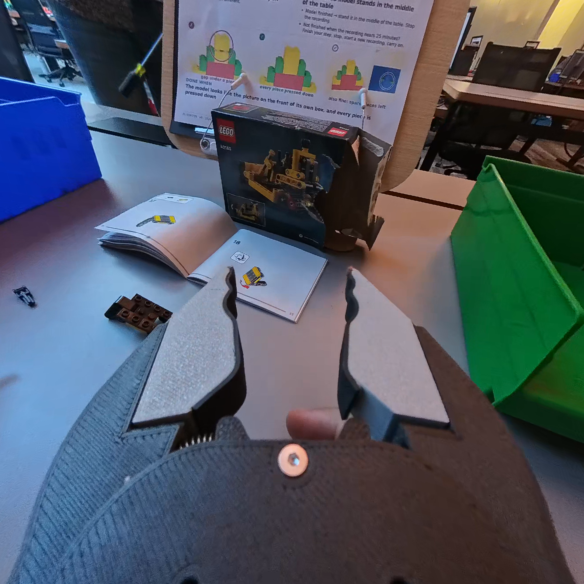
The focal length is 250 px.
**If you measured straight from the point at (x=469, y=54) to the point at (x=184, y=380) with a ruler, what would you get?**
327.1cm.

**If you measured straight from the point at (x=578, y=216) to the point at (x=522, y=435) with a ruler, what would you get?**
29.7cm.

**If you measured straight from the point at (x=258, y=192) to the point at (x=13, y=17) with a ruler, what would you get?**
616.2cm.

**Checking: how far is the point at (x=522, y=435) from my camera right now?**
17.5cm.

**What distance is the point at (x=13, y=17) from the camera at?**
339.8cm.

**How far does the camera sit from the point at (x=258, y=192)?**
28.4cm.

